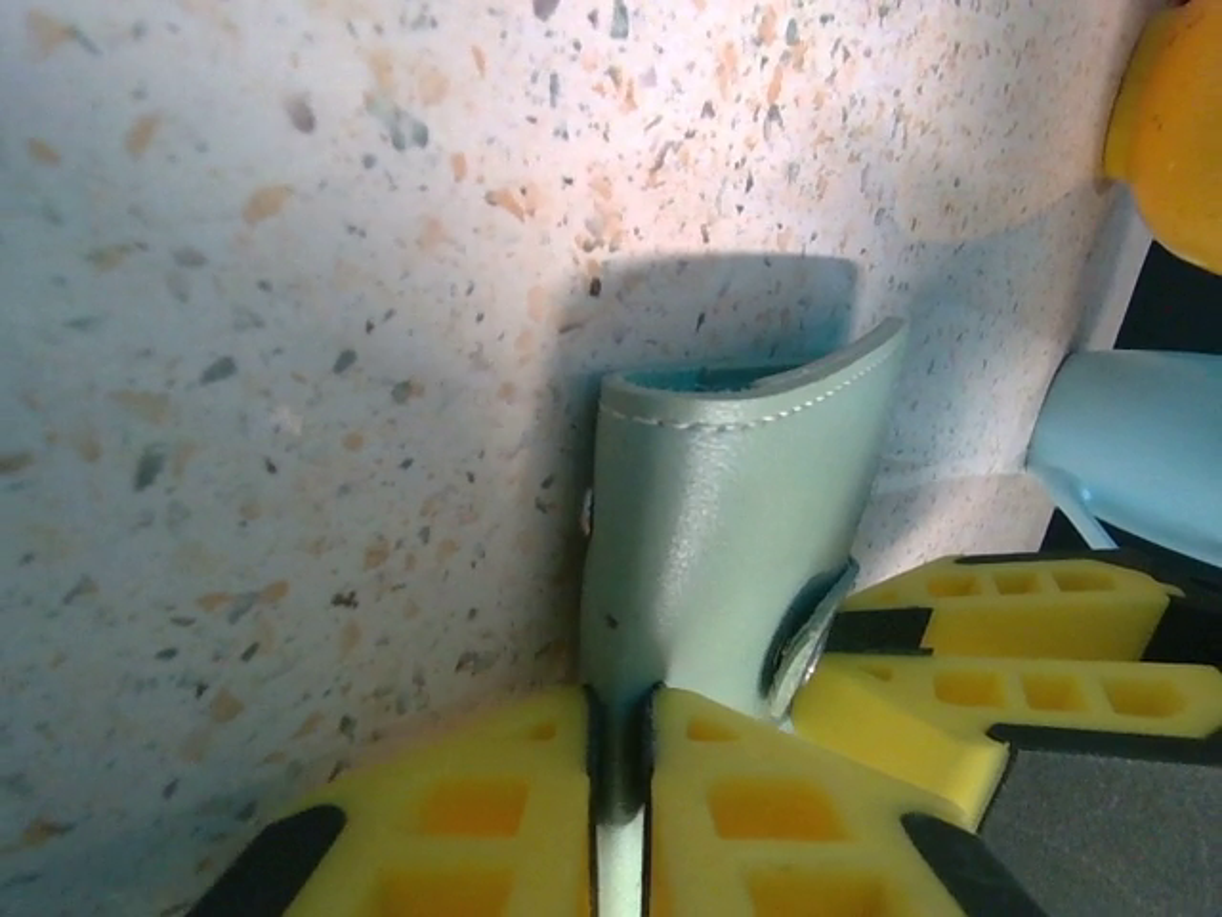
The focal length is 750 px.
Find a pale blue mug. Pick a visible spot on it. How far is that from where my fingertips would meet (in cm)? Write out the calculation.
Where the fingertips would meet: pixel (621, 730), depth ~ 9.3 cm
Pale blue mug: pixel (1127, 440), depth ~ 29.1 cm
Forward = object depth - fingertip depth = 29.1 - 9.3 = 19.8 cm
Right of the fingertips ~ 20.3 cm
Down from the fingertips ~ -4.1 cm
Total distance = sqrt(forward**2 + right**2 + down**2) = sqrt(19.8**2 + 20.3**2 + (-4.1)**2) = 28.7 cm
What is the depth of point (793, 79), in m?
0.097
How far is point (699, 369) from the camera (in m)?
0.102
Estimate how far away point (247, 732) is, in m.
0.065
